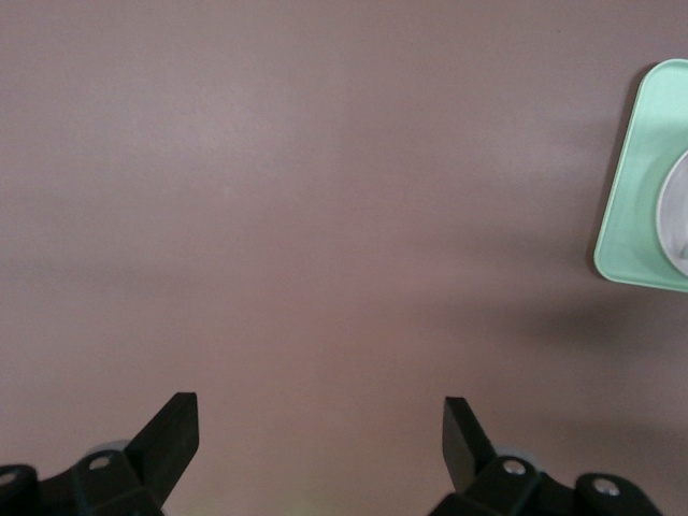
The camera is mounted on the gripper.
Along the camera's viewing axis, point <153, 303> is 22.2 inches out.
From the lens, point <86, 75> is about 20.1 inches away.
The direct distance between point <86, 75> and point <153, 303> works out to 11.7 inches.
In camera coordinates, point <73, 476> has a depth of 3.9 inches.
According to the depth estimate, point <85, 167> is 21.0 inches from the camera.
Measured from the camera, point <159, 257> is 21.7 inches away.
